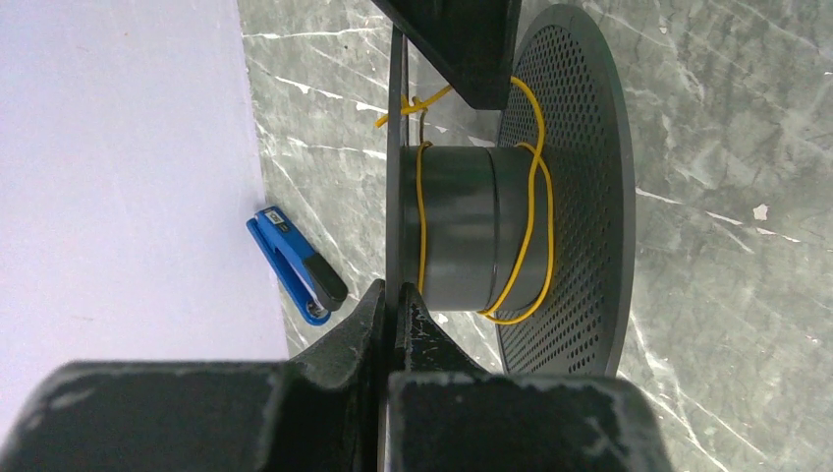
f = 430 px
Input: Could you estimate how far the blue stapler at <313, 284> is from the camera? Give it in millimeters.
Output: Maybe 479 mm.
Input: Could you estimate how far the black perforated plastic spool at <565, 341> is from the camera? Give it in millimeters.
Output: Maybe 153 mm.
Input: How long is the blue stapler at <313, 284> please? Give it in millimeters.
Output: It measures roughly 143 mm.
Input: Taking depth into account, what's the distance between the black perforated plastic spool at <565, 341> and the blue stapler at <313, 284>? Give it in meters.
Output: Roughly 0.367 m.
